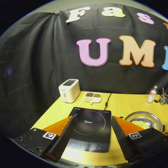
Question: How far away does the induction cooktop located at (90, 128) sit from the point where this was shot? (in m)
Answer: 0.32 metres

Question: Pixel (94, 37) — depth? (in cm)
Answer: 51 centimetres

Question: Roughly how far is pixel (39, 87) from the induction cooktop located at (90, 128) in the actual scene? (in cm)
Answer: 62 centimetres

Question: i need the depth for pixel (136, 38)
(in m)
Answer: 0.38 metres

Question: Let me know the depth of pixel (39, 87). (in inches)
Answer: 26 inches

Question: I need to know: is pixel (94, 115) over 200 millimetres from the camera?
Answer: yes

